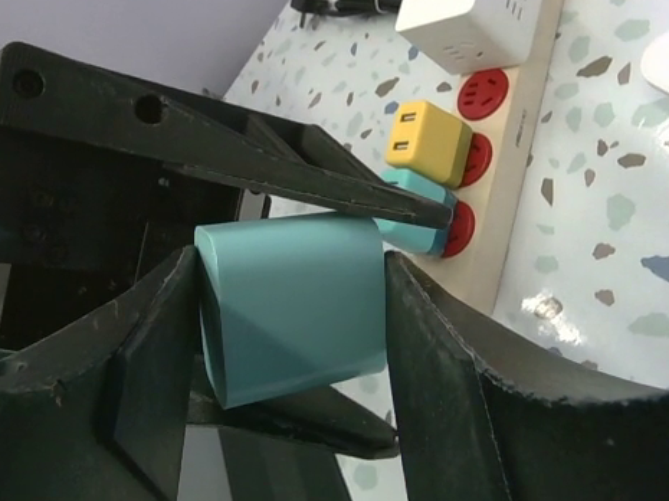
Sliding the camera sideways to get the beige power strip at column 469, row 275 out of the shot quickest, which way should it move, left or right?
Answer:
left
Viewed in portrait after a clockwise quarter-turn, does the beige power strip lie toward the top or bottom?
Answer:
bottom
